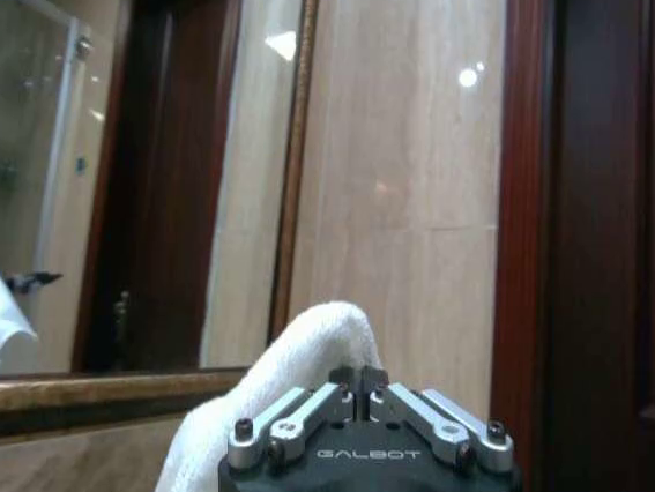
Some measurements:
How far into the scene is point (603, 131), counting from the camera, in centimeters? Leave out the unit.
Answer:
64.8
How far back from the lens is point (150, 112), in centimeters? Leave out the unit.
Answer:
152.9
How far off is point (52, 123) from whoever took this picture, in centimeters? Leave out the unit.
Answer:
176.0
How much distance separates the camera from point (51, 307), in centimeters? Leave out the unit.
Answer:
162.0
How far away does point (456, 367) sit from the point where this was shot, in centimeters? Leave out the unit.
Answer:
64.2
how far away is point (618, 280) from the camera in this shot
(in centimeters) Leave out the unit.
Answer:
60.5
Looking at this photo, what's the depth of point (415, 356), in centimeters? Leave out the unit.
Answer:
68.9
